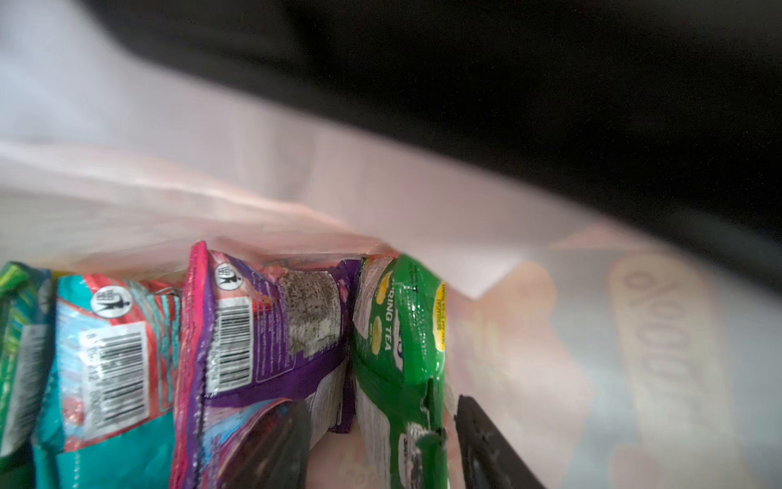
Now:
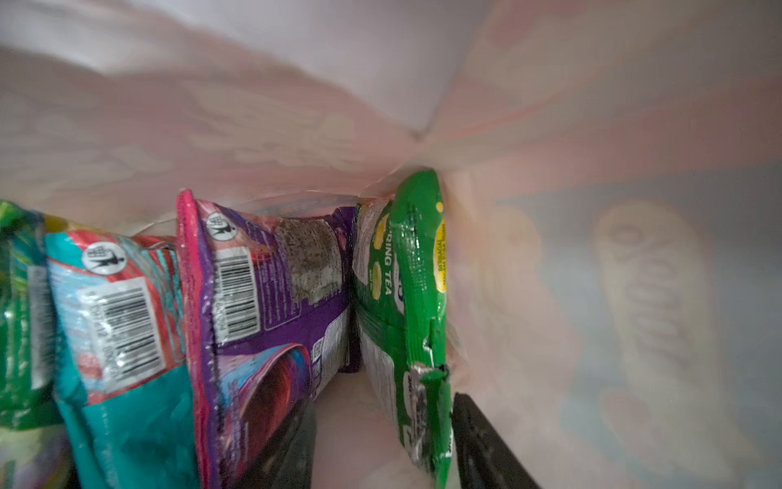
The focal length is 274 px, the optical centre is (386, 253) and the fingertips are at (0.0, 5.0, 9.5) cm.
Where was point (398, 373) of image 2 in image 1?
[394, 435]
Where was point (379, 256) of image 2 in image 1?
[380, 311]
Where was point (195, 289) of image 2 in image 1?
[194, 336]
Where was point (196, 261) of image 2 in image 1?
[200, 308]
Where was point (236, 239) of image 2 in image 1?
[240, 289]
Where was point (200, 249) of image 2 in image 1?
[205, 297]
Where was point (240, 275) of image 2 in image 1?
[239, 325]
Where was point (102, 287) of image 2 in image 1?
[103, 329]
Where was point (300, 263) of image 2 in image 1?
[299, 315]
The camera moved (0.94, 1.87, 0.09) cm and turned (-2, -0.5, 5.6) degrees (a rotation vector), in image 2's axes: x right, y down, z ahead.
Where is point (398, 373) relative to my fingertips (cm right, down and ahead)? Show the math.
In image 1: (394, 435)
Lens distortion: small, but non-square pixels can throw off triangulation
Estimated depth: about 11.5 cm
Right of the camera: about 0.5 cm
Down from the camera: about 4.7 cm
From the fingertips = (right, down, depth) - fingertips = (0.5, 4.7, 11.5) - (0.0, 5.0, 9.5) = (0.5, -0.3, 2.0) cm
Between the fingers? no
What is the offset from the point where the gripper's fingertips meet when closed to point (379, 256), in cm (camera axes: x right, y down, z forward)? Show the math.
In image 1: (380, 311)
Lens distortion: small, but non-square pixels can throw off triangulation
Estimated depth: about 13.0 cm
Right of the camera = (x - centre x) * depth / focal length = (379 - 386) * 13.0 / 274 = -0.3 cm
Down from the camera = (y - centre y) * depth / focal length = (256 - 253) * 13.0 / 274 = 0.1 cm
From the fingertips = (right, down, depth) - fingertips = (-0.3, 0.1, 13.0) - (0.0, 5.0, 9.5) = (-0.3, -4.9, 3.5) cm
Between the fingers? no
